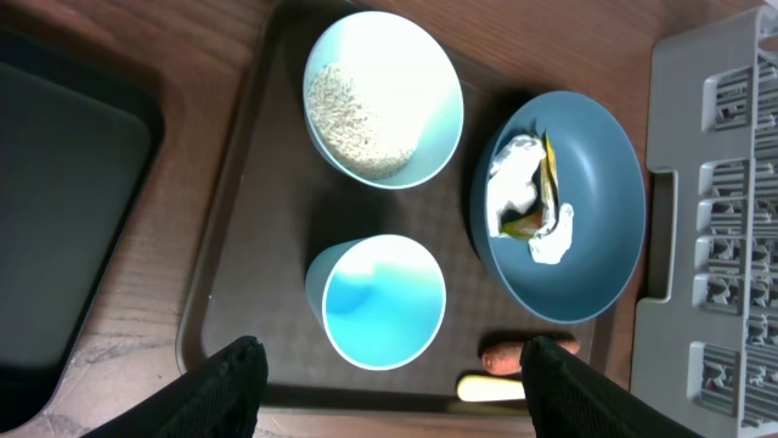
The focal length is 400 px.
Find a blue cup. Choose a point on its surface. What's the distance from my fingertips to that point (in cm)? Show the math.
Where the fingertips would meet: at (387, 359), depth ≈ 9.5 cm
Blue cup: at (373, 302), depth ≈ 29.7 cm
Ahead = object depth − fingertip depth = 29.7 − 9.5 = 20.2 cm
Right of the fingertips ≈ -1.3 cm
Down from the fingertips ≈ 2.8 cm
Distance = √(ahead² + right² + down²) = √(20.2² + (-1.3)² + 2.8²) = 20.4 cm
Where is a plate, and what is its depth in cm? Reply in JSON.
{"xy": [597, 243], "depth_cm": 40.0}
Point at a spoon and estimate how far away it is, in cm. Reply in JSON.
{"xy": [483, 388], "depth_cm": 34.5}
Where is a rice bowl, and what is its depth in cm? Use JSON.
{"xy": [382, 99], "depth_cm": 30.3}
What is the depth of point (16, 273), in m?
0.217
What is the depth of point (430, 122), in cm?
30.9
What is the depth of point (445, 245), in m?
0.341
